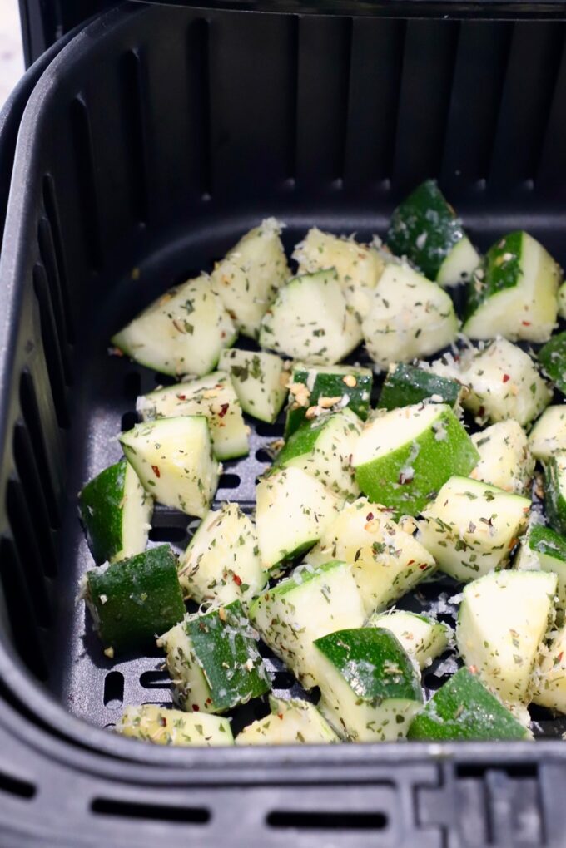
the diced zucchini at (307, 613) camera depth (cm) = 44.7
